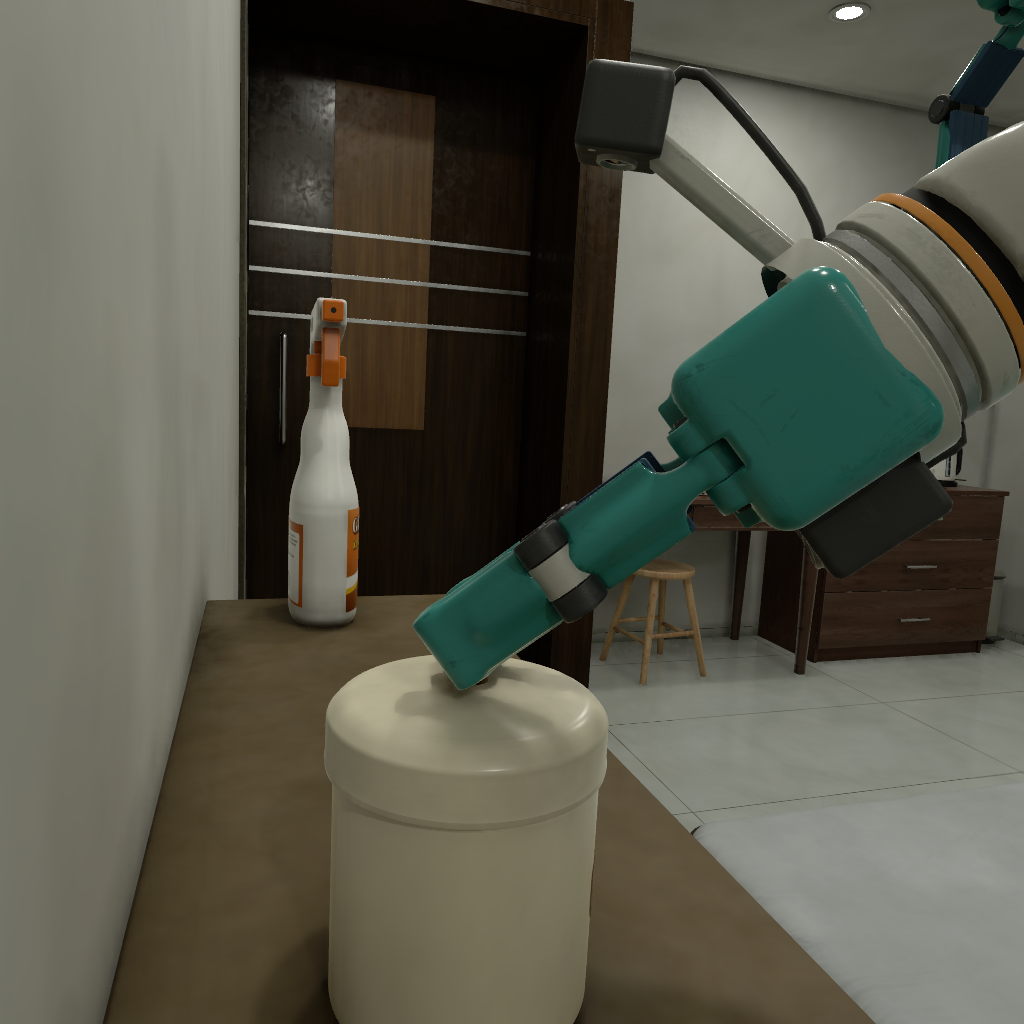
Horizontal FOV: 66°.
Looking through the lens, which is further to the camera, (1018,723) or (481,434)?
(1018,723)

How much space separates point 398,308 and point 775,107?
2.361 meters

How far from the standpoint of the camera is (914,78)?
3.494 meters

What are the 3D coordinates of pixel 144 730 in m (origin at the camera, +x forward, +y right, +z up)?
(0.333, -0.154, -0.092)

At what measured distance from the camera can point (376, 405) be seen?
233.8 cm

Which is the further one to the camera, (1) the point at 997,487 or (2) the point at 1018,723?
(1) the point at 997,487

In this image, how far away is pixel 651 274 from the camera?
354.5cm

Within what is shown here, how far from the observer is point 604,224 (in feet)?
6.888

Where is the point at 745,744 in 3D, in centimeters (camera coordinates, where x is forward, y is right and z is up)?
(266.0, 78.4, -78.0)

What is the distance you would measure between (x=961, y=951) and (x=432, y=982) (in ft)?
3.959

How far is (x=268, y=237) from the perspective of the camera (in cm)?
218.6

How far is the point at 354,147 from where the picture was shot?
2.216m

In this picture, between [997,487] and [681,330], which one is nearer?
[681,330]

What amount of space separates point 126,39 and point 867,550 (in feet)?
0.967

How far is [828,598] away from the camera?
3530 mm

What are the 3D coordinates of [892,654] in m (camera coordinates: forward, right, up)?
(3.730, 1.791, -0.671)

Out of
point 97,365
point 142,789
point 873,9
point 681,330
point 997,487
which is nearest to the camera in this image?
point 97,365

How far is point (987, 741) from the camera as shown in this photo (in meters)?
2.791

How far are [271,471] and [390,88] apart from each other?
1.128 metres

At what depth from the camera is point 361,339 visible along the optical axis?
7.538 ft

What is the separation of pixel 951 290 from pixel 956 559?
160.06 inches

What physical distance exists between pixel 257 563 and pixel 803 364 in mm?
2272

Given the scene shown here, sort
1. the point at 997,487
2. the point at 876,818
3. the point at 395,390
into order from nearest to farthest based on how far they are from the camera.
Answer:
the point at 876,818, the point at 395,390, the point at 997,487
